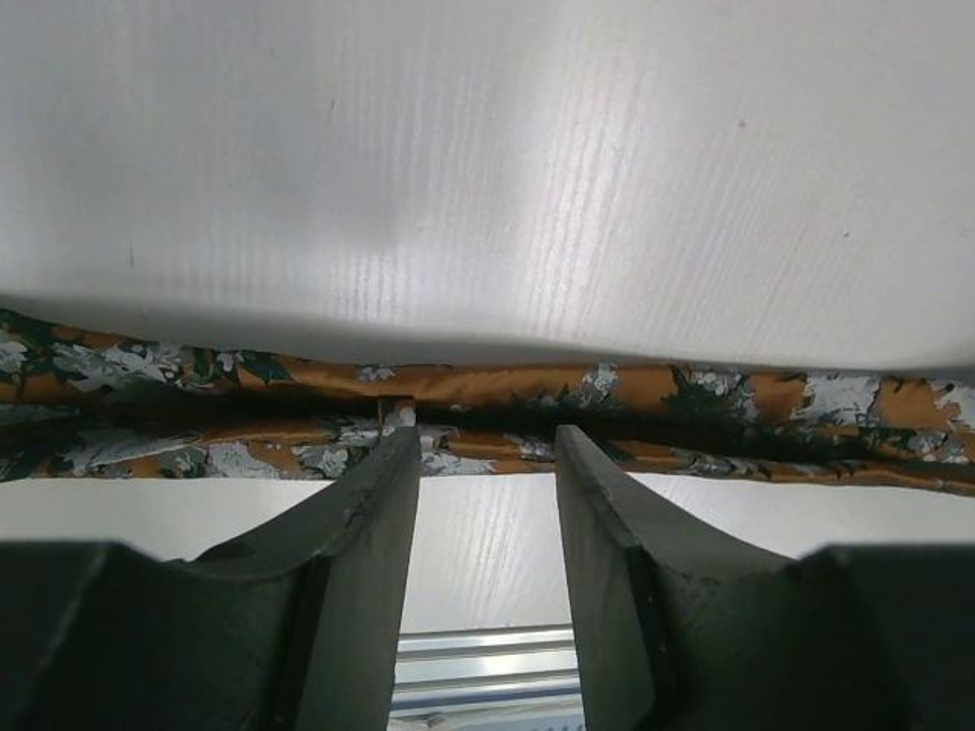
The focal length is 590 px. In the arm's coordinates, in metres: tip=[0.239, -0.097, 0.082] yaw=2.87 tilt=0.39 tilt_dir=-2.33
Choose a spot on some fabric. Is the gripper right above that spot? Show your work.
Fabric: at (96, 404)
Where the gripper would land: (450, 312)
Error right in the image ≈ -0.123 m
Error up in the image ≈ -0.019 m
Image right, in the arm's axes = (cos(yaw), sin(yaw)) = (cos(2.87), sin(2.87)) = (-0.963, 0.268)
Image up, in the arm's axes = (-sin(yaw), cos(yaw)) = (-0.268, -0.963)
Move = error right × image right + error up × image up = -0.123 × (-0.963, 0.268) + (-0.019) × (-0.268, -0.963) = (0.124, -0.015) m
New position = tip + move = (0.239, -0.097) + (0.124, -0.015) = (0.363, -0.112) m
Distance to move = √(0.124² + (-0.015)²) = 0.125 m
Lined up (within 0.02 m)? 0.125 ≥ 0.02, so no
